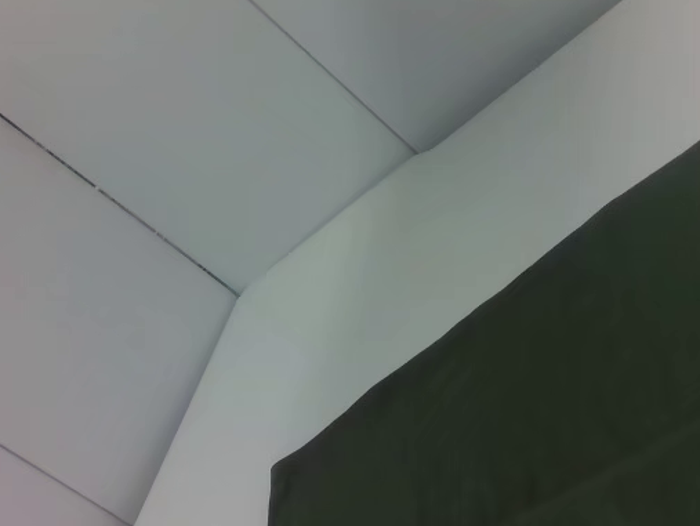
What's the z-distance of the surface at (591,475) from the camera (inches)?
Roughly 18.5 in from the viewpoint.
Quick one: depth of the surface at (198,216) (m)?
The surface at (198,216) sits about 1.183 m away.
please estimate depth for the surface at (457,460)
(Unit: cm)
57.7 cm from the camera.
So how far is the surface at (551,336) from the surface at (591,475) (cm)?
Somewhere around 13.1 cm.
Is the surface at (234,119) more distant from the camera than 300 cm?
no
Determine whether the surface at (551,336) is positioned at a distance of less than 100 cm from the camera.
yes
